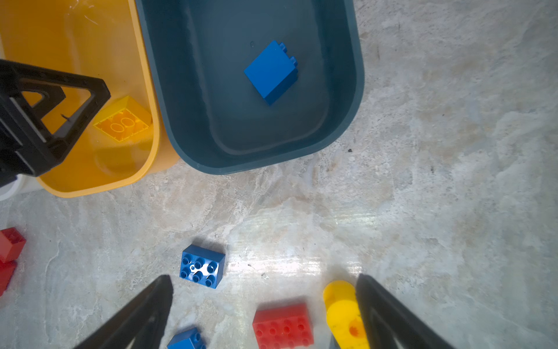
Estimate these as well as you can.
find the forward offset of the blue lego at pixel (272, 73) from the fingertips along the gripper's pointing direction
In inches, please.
5 inches
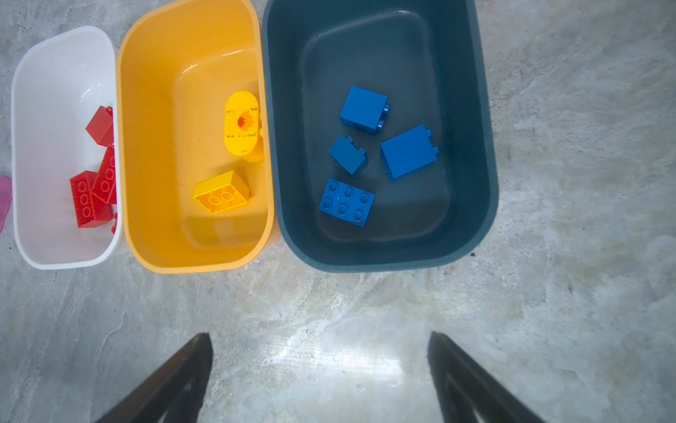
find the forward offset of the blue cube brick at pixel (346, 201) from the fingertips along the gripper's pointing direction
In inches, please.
6 inches
